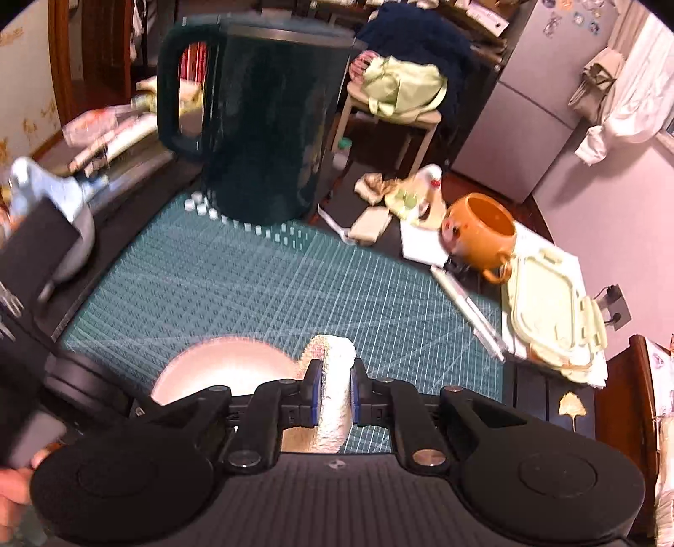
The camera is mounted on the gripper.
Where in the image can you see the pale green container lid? (552,312)
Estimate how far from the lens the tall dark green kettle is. Depth: 10 in.
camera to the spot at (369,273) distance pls Close to 14 in.
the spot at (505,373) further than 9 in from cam Yes
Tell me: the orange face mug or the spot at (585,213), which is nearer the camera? The orange face mug, I think.
